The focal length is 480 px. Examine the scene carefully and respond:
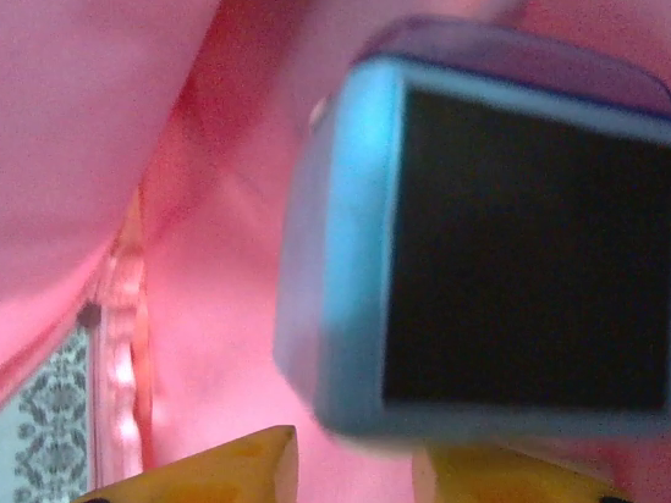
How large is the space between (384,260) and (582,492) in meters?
0.04

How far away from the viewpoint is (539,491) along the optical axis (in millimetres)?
67

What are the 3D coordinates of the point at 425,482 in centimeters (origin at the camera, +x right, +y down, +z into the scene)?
(1.5, 3.9, 7.9)

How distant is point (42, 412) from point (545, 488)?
0.55m

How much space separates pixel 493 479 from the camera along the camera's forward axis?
69 mm

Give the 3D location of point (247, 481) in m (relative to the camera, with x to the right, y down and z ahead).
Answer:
(-0.013, 0.033, 0.068)

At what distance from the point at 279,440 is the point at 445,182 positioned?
0.05 meters

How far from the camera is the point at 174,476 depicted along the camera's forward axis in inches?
2.76

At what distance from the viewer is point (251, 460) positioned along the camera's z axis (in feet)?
0.24

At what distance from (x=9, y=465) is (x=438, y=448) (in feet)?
1.77

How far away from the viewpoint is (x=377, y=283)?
0.06 meters

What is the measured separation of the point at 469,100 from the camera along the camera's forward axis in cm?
6.4

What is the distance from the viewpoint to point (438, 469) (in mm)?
72

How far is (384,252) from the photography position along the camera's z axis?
61 mm

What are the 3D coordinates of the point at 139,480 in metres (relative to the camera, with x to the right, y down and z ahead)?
(-0.028, 0.033, 0.069)

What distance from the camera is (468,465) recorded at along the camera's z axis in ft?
0.23

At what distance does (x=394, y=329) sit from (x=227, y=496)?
3.6 centimetres
